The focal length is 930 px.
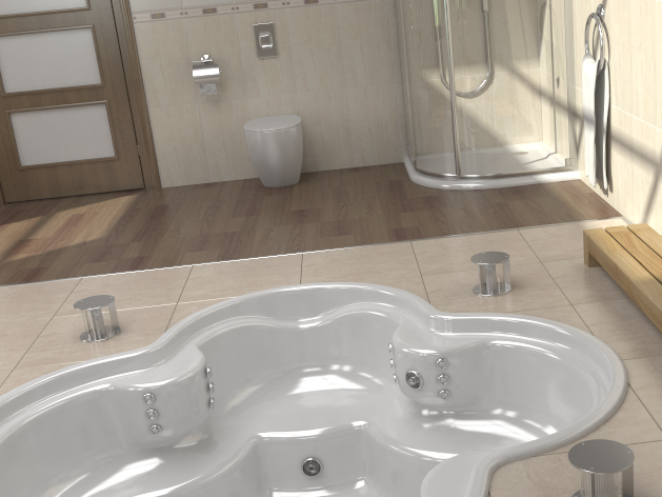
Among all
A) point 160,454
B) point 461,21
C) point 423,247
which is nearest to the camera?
point 160,454

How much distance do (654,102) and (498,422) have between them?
4.80 feet

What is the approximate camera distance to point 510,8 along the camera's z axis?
4.79 m

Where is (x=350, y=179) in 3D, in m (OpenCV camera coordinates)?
(0.12, -0.41, 5.62)

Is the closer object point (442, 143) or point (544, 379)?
point (544, 379)

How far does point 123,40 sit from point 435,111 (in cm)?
195

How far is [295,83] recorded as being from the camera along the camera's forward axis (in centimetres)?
577

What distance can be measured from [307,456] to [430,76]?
7.84 feet

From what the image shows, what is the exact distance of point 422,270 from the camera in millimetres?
3888

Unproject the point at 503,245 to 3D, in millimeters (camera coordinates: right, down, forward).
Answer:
(761, -12, 4070)

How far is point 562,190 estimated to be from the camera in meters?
4.85

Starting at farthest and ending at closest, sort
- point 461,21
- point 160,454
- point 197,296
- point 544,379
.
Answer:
point 461,21 > point 197,296 > point 160,454 > point 544,379

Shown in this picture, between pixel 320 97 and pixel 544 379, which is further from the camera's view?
pixel 320 97

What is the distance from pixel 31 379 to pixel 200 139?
283 centimetres

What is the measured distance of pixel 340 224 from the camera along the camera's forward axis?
15.4 ft

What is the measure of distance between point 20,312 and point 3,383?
747 mm

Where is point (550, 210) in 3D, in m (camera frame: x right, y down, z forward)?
(1.08, -0.19, 4.52)

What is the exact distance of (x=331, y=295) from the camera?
3792mm

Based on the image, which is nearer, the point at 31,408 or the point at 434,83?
the point at 31,408

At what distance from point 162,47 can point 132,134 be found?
568 mm

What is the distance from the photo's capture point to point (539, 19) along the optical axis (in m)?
4.81

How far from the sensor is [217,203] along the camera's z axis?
17.7ft

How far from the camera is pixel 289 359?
383cm
